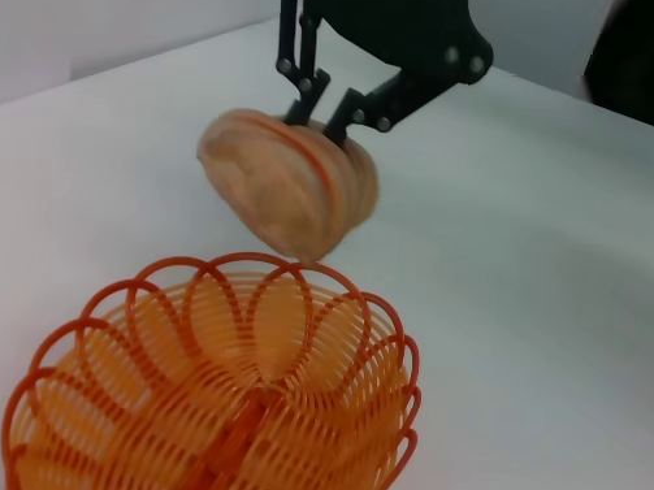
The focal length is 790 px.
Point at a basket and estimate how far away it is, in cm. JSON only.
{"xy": [217, 416], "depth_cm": 31.4}
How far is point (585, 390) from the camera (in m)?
0.404
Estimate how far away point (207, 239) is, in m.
0.441
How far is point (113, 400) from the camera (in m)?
0.297
